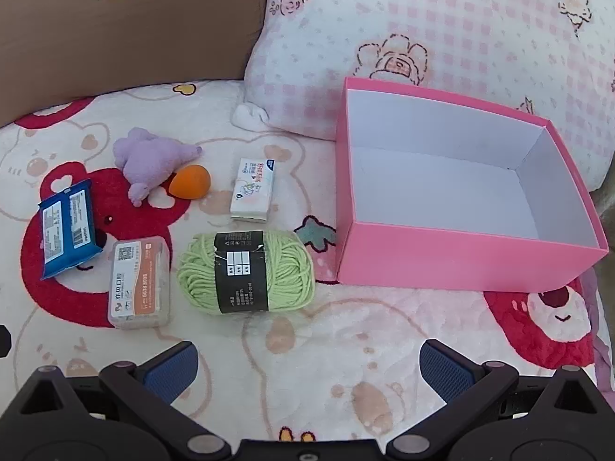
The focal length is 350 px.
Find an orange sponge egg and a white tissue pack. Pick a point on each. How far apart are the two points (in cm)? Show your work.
Orange sponge egg: at (190, 181), depth ~ 37.4 cm
White tissue pack: at (254, 189), depth ~ 38.3 cm
Offset across the image ~ 7.4 cm
Depth offset = 38.3 - 37.4 = 0.9 cm
Distance = sqrt(offset across the image**2 + depth offset**2) = sqrt(7.4**2 + 0.9**2) = 7.5 cm
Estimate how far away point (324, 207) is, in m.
0.396
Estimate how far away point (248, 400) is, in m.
0.292
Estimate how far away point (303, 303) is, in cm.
30.9
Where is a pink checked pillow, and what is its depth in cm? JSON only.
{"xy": [428, 32], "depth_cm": 35.9}
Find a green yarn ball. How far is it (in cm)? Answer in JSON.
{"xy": [246, 272], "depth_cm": 28.2}
